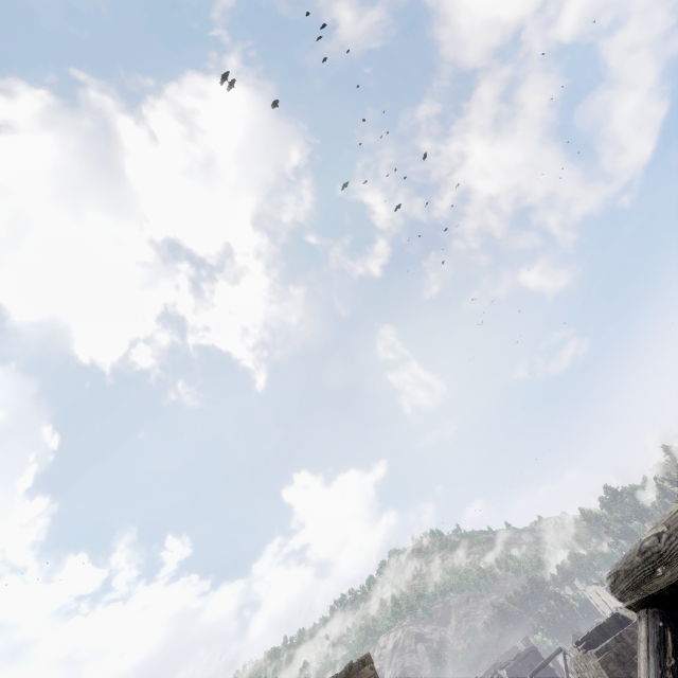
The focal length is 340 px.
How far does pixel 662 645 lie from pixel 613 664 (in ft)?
98.6

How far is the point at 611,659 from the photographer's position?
22000 mm

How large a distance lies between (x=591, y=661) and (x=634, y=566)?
30.6 m

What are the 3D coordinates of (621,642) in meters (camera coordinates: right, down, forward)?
(19.09, 20.52, 22.92)

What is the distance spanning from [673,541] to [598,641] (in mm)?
42627

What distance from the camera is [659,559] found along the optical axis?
288 cm

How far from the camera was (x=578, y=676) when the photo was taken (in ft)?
80.1

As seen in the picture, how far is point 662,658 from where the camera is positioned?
2975 millimetres

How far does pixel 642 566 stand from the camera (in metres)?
3.11

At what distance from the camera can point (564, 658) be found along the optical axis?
124 ft

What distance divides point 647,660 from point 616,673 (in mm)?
29989

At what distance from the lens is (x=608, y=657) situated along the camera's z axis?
72.4ft

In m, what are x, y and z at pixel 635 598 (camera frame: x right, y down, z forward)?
(2.98, 2.61, 3.41)

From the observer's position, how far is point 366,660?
17.2 metres

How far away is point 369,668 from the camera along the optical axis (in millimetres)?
16984

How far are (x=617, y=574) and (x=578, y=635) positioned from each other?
3551 inches

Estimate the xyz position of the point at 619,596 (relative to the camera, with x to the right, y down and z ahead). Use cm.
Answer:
(302, 278, 365)

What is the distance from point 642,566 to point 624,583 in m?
0.55
